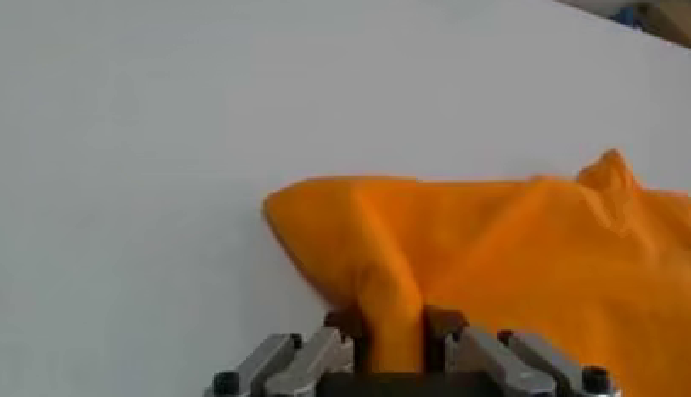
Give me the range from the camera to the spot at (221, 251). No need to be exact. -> Approximately 23 cm
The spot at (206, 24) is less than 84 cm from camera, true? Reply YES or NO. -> YES
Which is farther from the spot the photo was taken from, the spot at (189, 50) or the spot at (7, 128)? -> The spot at (189, 50)
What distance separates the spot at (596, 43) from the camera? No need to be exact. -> Approximately 59 cm
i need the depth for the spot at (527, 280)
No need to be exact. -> Approximately 28 cm
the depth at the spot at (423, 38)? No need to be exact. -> Approximately 44 cm
